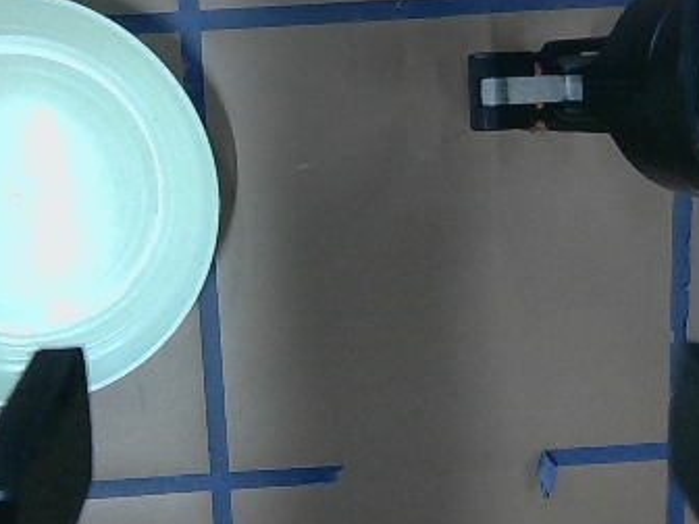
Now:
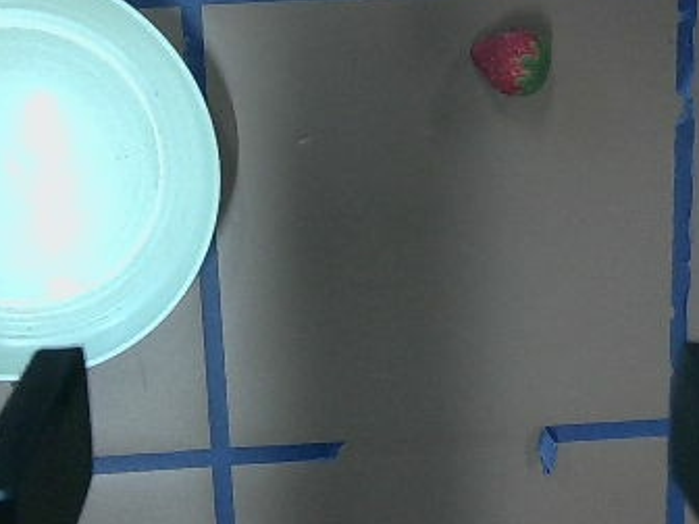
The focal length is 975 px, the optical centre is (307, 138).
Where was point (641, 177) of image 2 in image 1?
[641, 202]
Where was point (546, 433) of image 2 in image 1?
[545, 457]
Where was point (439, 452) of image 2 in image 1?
[439, 476]
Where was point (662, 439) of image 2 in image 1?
[662, 462]
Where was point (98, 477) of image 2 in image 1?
[97, 500]
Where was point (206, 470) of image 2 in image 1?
[206, 495]
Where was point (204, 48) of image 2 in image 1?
[204, 74]
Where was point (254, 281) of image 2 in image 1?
[254, 306]
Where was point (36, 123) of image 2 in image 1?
[35, 149]
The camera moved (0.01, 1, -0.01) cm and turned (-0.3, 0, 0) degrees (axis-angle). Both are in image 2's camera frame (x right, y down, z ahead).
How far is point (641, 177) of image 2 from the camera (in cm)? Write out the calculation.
Match in image 1: (641, 202)
Lens distortion: small
With the camera's turn undone = (641, 202) rotated by (0.3, 0, 0) degrees = (641, 197)
Shift in y = 197 - 177 = 20 px
Pixels from centre = 197 - 138 = 59 px
Depth = (focal length × move down - pixels from centre × move ahead) / shift = (975 × 1 - 59 × (-0.01)) / 20 = (975 - (-0.59)) / 20 = 975.59 / 20 = 48.8 cm
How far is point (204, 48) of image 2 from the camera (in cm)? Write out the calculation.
Match in image 1: (204, 74)
Lens distortion: small
With the camera's turn undone = (204, 74) rotated by (0.3, 0, 0) degrees = (204, 69)
Shift in y = 69 - 48 = 21 px
Pixels from centre = 69 - 138 = -69 px
Depth = (focal length × move down - pixels from centre × move ahead) / shift = (975 × 1 - (-69) × (-0.01)) / 21 = (975 - 0.69) / 21 = 974.31 / 21 = 46.4 cm
